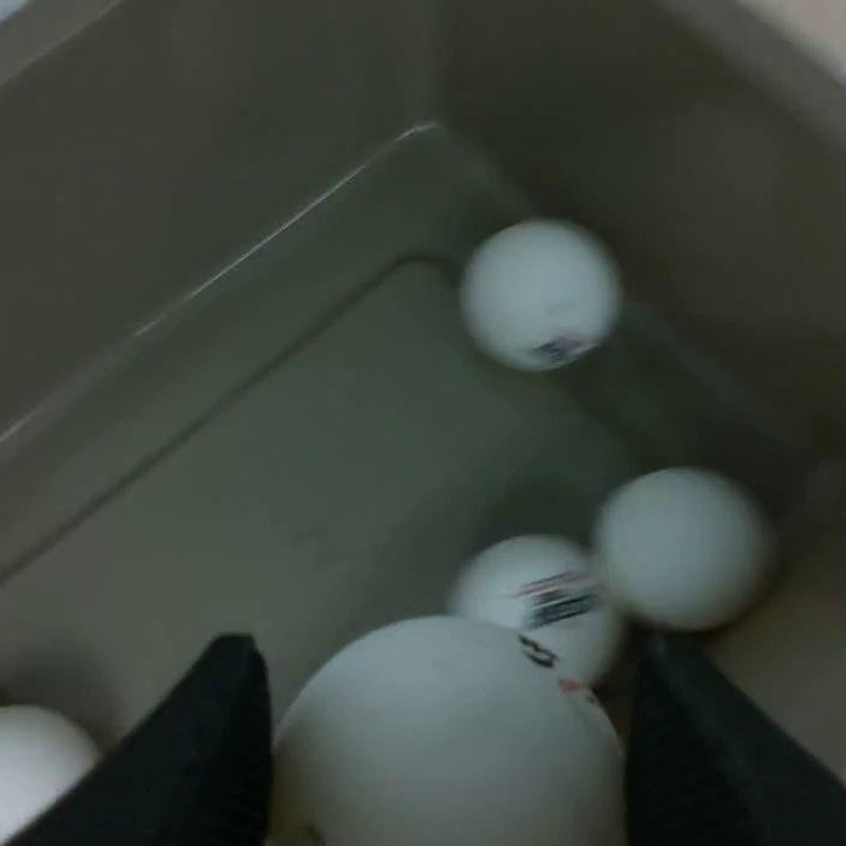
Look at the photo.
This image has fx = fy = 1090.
distance camera the ball at x=539, y=276
1: 1.5 inches
2: 3.0 inches
3: 5.7 inches
4: 10.9 inches
Answer: 4: 10.9 inches
Find the true width of the ball at x=539, y=276.
1: 1.6 inches
2: 3.3 inches
Answer: 1: 1.6 inches
